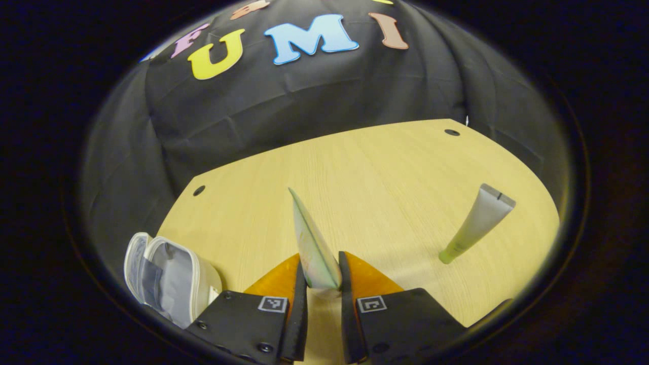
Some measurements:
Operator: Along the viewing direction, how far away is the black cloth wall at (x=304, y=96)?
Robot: 610 millimeters.
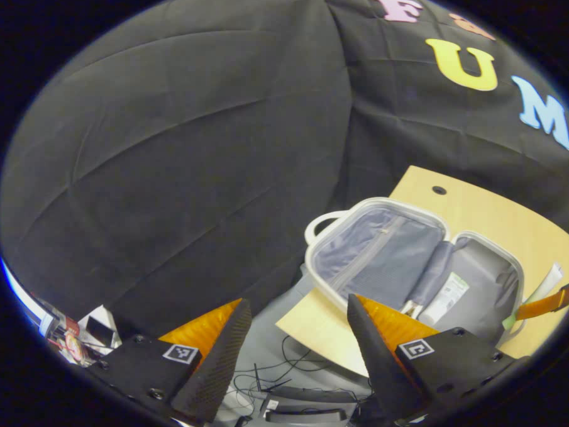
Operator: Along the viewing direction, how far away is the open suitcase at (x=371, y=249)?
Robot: 380 millimeters.
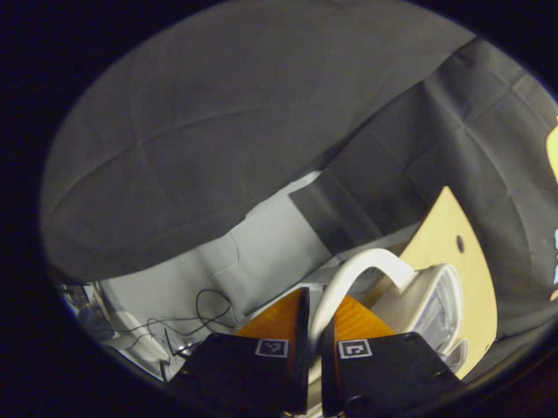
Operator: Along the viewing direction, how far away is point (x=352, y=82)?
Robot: 423 millimeters.
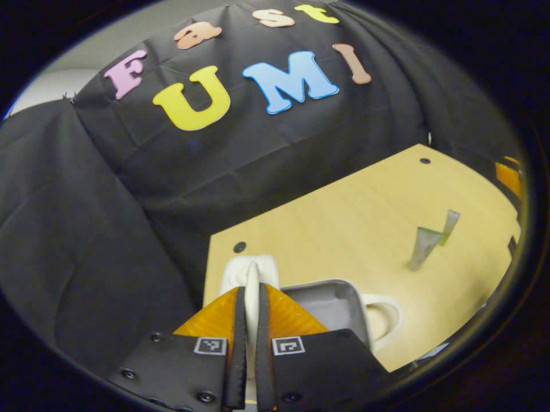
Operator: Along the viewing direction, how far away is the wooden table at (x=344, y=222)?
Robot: 610 millimeters.
